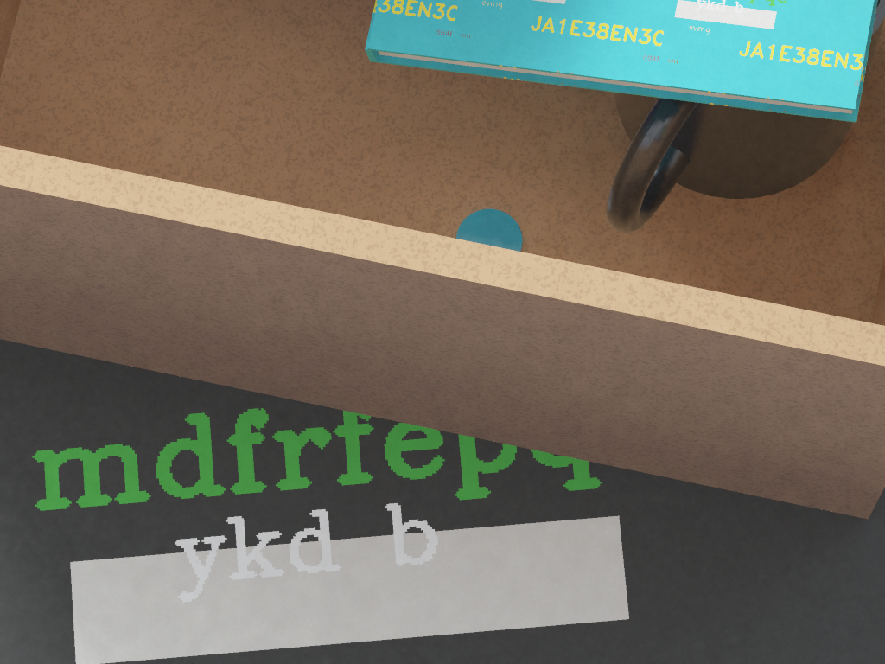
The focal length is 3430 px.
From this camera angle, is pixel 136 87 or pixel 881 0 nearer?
pixel 881 0

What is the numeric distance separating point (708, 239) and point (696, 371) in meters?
0.15

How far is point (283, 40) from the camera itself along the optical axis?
3.517 feet

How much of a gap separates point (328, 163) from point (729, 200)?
12.4 cm

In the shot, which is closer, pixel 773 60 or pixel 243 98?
pixel 773 60

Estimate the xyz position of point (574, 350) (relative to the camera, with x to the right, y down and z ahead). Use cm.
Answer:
(3.5, 0.5, 92.0)

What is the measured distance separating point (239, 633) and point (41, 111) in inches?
6.92

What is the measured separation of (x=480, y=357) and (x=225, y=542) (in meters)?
0.13

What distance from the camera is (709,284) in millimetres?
1050

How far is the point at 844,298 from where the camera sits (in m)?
1.05

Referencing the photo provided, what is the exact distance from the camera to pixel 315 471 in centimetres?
103.9

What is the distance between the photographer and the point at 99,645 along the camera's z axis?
3.364 feet

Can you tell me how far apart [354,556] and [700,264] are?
0.455 ft

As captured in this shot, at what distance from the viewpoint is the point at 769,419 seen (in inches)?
37.23

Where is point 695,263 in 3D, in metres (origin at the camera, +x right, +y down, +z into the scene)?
(0.077, -0.021, 1.052)

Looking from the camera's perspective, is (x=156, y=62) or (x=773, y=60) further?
(x=156, y=62)

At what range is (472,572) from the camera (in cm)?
103.0

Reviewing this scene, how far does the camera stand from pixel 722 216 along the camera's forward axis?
41.55 inches

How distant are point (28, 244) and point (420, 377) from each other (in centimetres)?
12.3

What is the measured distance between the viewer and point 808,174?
3.458ft

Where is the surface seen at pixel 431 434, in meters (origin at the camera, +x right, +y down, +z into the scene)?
(-0.003, 0.031, 1.041)
